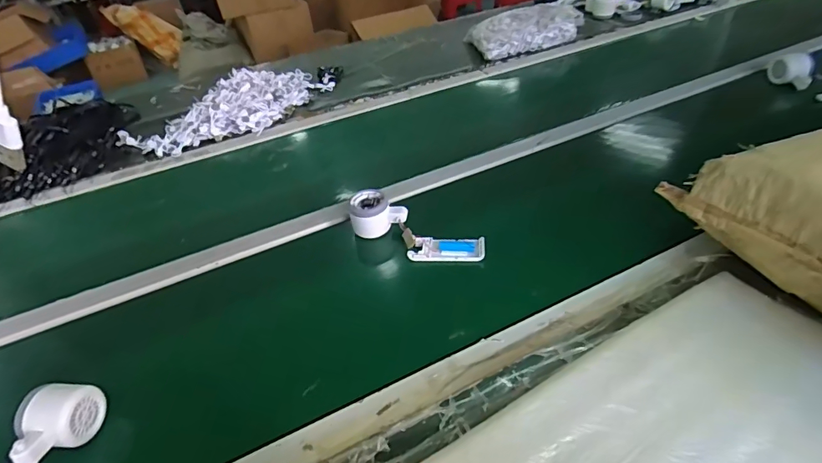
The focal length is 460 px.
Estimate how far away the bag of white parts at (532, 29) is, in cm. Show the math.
Opposite edges: (466, 40), (582, 13)
Real size ≈ 31.6 cm
Size in pixels = √((582 − 466)² + (40 − 13)²) = 119 px
Distance from the camera = focal length × real size ÷ size in pixels = 460 × 31.6 ÷ 119 = 122.2 cm
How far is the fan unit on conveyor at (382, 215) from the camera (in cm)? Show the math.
Opposite edges: (349, 199), (483, 259)
Real size ≈ 20.8 cm
Size in pixels = √((483 − 349)² + (259 − 199)²) = 147 px
Distance from the camera = focal length × real size ÷ size in pixels = 460 × 20.8 ÷ 147 = 65.1 cm
